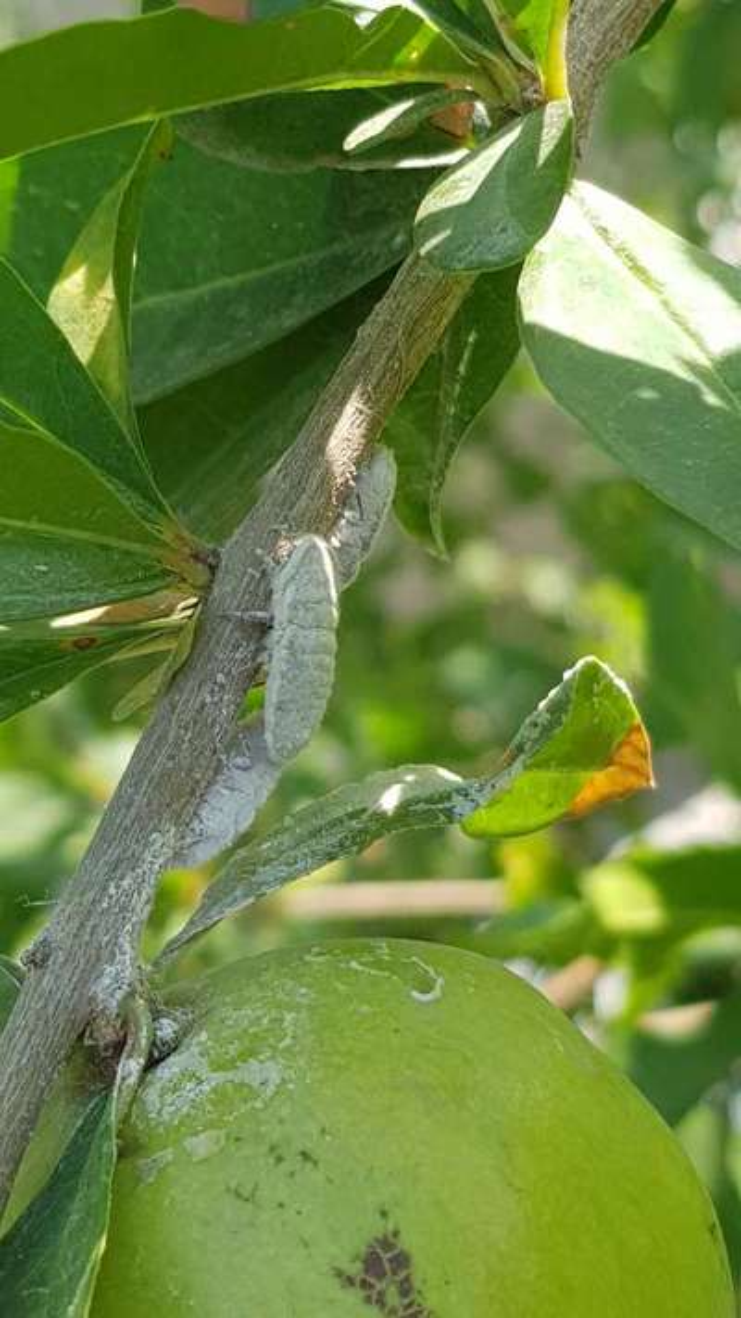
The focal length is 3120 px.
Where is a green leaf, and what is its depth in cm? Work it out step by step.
Pixel: (434, 796)
Edges: (167, 948), (638, 722)
Apparent size = √((638 − 167)² + (948 − 722)²) = 522 px
True size ≈ 3.3 cm
Depth = focal length × true size ÷ apparent size = 3120 × 3.3 ÷ 522 = 19.7 cm
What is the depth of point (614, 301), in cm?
19.8
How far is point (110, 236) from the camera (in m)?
0.210
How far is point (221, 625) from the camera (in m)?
0.199
